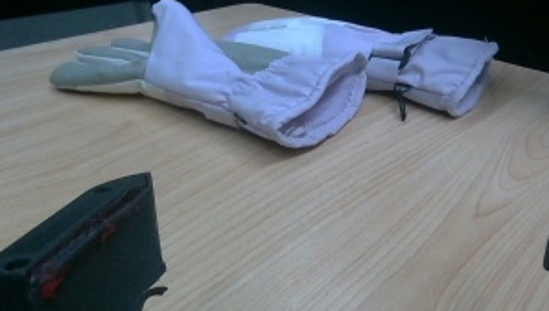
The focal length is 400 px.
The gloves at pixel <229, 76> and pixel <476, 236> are 18.3 cm apart.
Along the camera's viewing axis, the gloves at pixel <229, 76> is 27.7 cm out.
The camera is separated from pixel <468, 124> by 27.8 cm.
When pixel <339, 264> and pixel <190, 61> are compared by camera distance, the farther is pixel <190, 61>.
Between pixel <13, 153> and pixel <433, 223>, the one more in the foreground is pixel <433, 223>.
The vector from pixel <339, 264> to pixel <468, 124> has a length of 16.9 cm.
